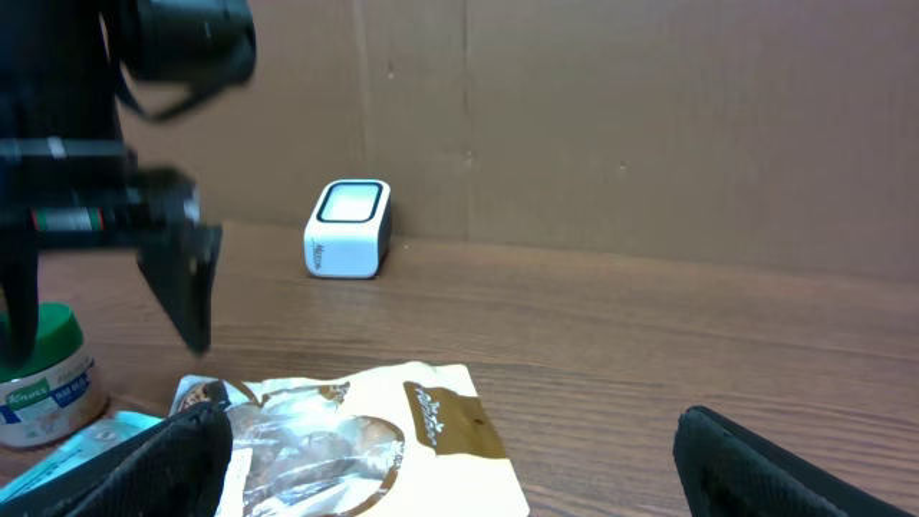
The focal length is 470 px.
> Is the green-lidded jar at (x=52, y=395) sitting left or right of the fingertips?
Left.
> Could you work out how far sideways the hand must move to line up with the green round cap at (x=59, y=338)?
Left 27.9 cm.
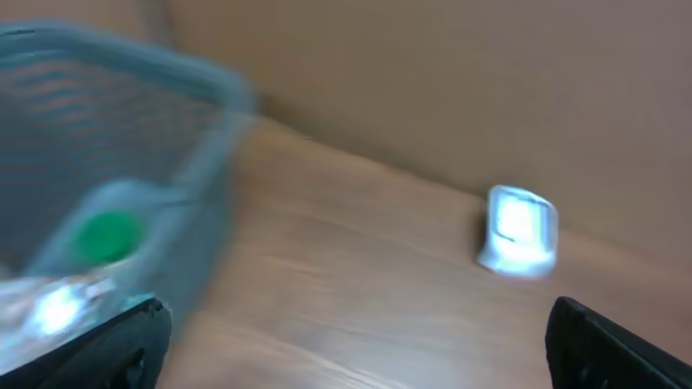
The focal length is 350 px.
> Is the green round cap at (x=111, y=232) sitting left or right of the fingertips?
Left.
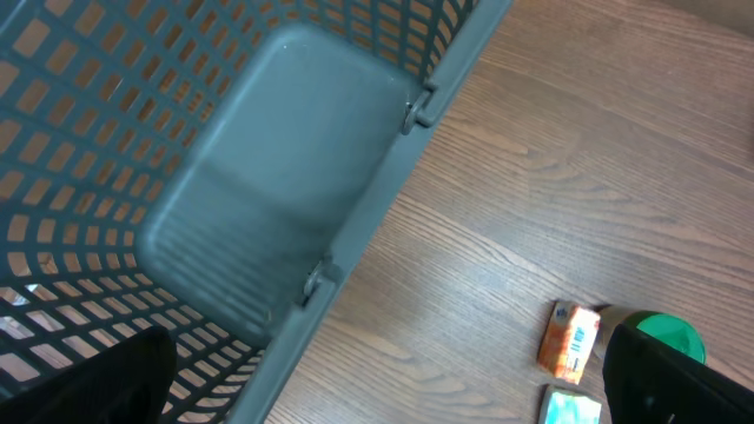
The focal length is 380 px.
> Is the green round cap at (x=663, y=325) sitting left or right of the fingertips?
Right.
